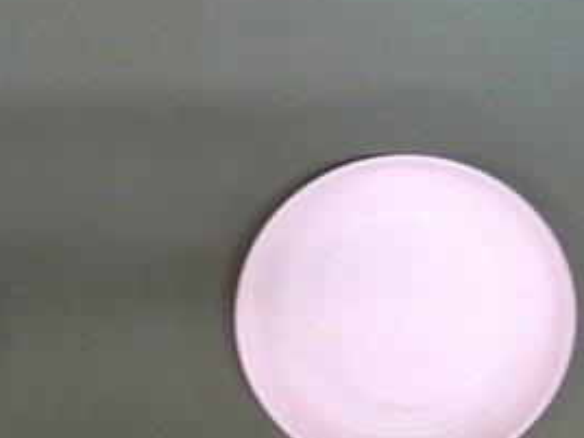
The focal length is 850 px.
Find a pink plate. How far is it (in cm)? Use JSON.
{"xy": [406, 317], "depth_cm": 51.5}
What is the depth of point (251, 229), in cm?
51.6
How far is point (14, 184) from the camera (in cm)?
51.8
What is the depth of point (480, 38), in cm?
49.3
